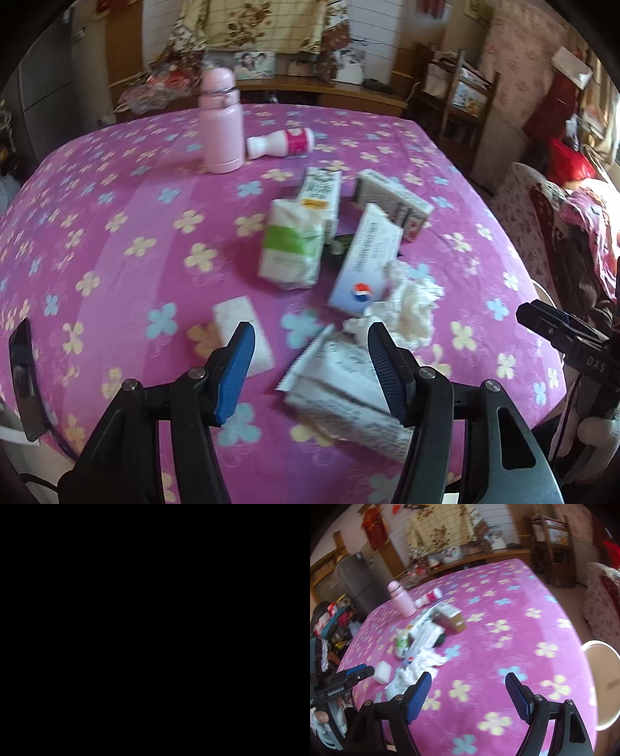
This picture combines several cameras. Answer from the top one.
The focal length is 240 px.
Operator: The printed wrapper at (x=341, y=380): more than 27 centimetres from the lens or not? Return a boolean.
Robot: False
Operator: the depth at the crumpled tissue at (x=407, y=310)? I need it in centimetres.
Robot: From the lens, the crumpled tissue at (x=407, y=310) is about 19.6 centimetres away.
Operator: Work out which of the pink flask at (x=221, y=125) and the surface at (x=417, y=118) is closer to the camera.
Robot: Between the surface at (x=417, y=118) and the pink flask at (x=221, y=125), the nearer to the camera turns out to be the pink flask at (x=221, y=125).
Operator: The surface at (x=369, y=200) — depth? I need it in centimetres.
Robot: Seen from the camera, the surface at (x=369, y=200) lies at a depth of 29.4 centimetres.
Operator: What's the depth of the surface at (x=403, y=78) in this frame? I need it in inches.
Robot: From where the picture was taken, the surface at (x=403, y=78) is about 47.1 inches away.
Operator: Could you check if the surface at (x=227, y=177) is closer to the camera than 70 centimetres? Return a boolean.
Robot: True
